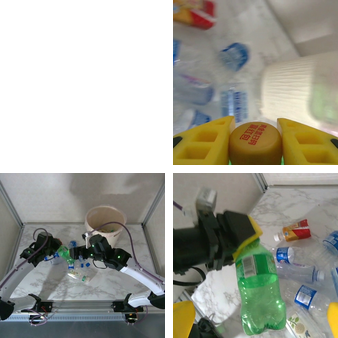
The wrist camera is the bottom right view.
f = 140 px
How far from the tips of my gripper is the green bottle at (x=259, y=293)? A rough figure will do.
Looks like 8 cm.
